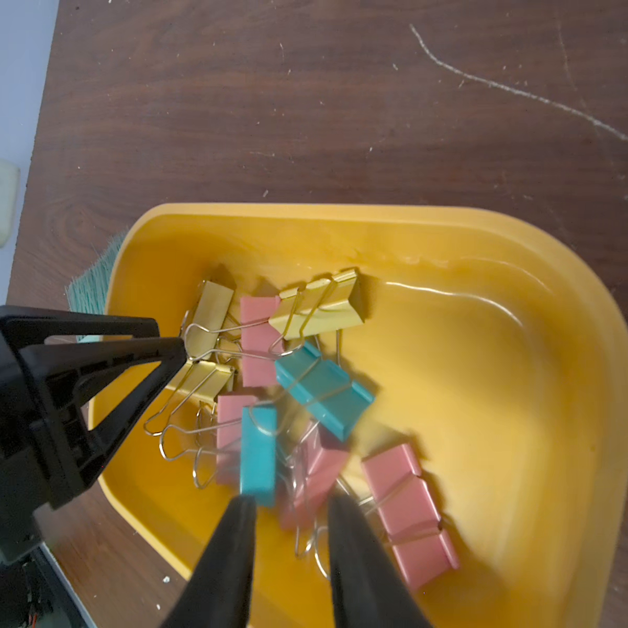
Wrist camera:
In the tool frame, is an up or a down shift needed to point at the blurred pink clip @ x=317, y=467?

Move the gripper down.

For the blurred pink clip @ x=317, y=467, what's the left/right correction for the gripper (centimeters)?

2.2 cm right or so.

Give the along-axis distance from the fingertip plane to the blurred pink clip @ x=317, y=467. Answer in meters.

Roughly 0.070 m ahead of the tips.

